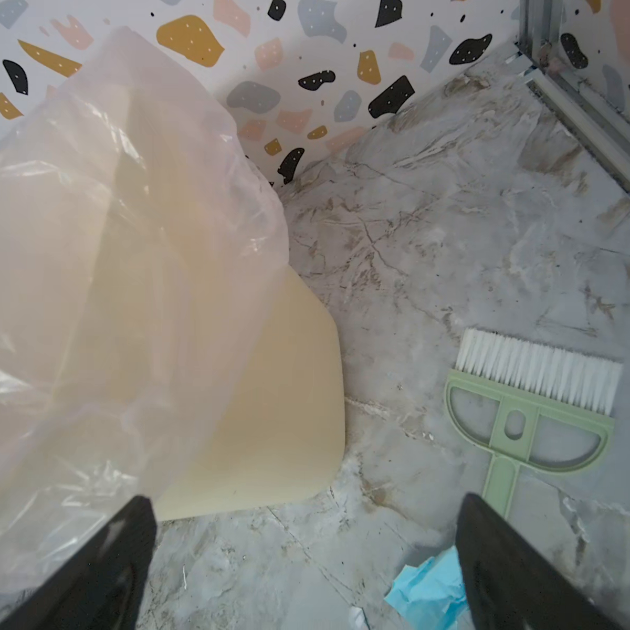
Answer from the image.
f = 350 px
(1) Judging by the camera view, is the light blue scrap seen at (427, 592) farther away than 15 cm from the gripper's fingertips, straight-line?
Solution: Yes
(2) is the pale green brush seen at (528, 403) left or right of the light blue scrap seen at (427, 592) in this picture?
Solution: Right
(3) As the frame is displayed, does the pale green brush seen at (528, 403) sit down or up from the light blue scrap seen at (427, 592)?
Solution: Up
